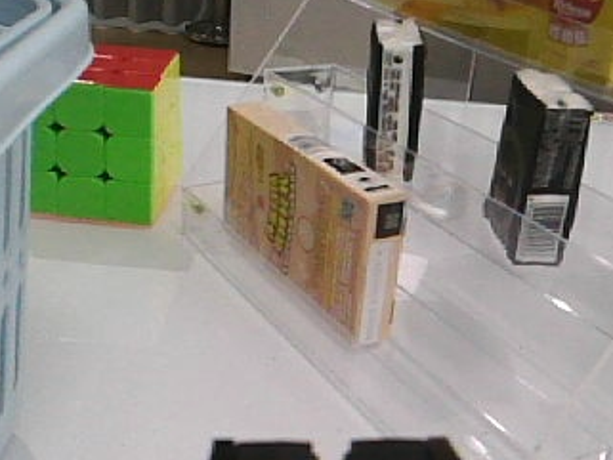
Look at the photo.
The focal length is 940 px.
the tissue @ [541, 168] → the similar dark pack @ [396, 88] length - 10.8 cm
the tissue @ [541, 168] long side - 8.1 cm
